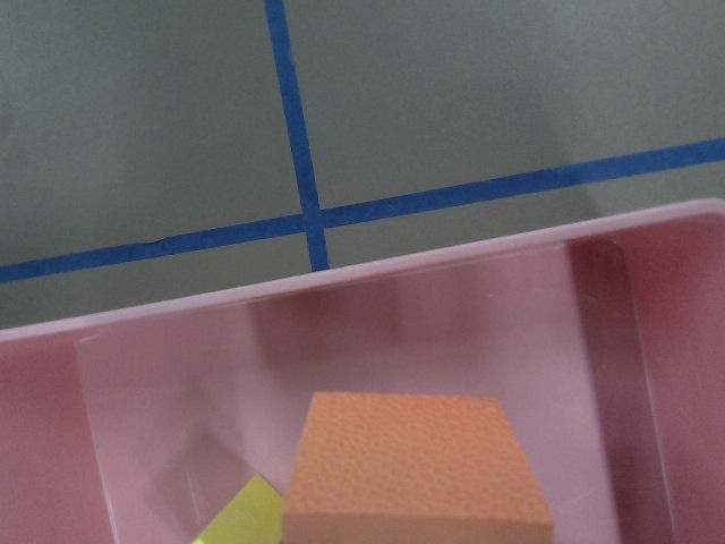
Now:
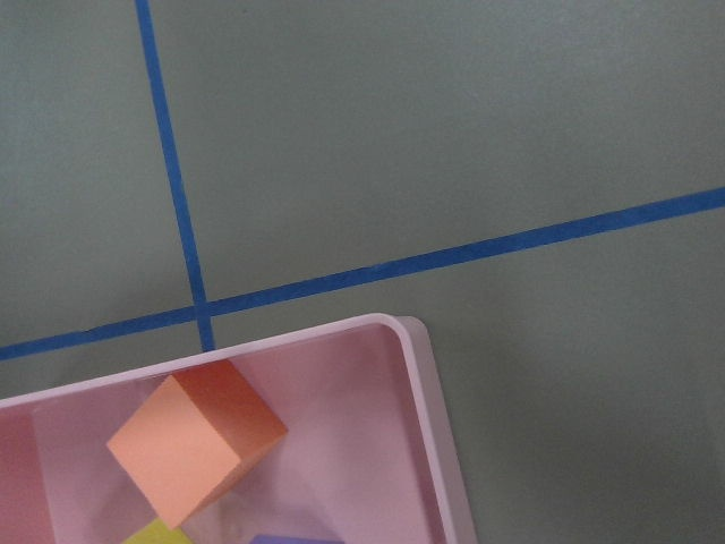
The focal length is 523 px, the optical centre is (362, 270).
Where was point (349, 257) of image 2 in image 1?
[523, 156]
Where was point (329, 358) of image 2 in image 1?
[487, 285]
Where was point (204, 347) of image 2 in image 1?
[314, 264]
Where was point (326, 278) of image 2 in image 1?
[489, 182]
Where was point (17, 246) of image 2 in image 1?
[58, 130]
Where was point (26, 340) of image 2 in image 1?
[69, 253]
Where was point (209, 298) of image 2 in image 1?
[323, 205]
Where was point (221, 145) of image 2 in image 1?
[351, 2]
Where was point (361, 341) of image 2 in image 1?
[534, 264]
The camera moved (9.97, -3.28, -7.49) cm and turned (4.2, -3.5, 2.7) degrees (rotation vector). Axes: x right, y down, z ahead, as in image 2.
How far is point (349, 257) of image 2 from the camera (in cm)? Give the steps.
In image 1: (523, 156)
Lens distortion: small
Corrected for the turn = (523, 156) rotated by (-4.2, 3.5, -2.7) degrees = (551, 185)
Shift in x = 551 - 349 = 202 px
Pixels from centre = 551 - 362 = 189 px
Depth = (focal length * move right - pixels from centre * move ahead) / shift = (523 * 9.97 - 189 * (-7.49)) / 202 = (5214.31 - (-1415.61)) / 202 = 6629.92 / 202 = 32.8 cm
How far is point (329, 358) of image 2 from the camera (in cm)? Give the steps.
In image 1: (487, 285)
Lens distortion: small
Corrected for the turn = (487, 285) rotated by (-4.2, 3.5, -2.7) degrees = (523, 317)
Shift in x = 523 - 329 = 194 px
Pixels from centre = 523 - 362 = 161 px
Depth = (focal length * move right - pixels from centre * move ahead) / shift = (523 * 9.97 - 161 * (-7.49)) / 194 = (5214.31 - (-1205.89)) / 194 = 6420.2 / 194 = 33.1 cm
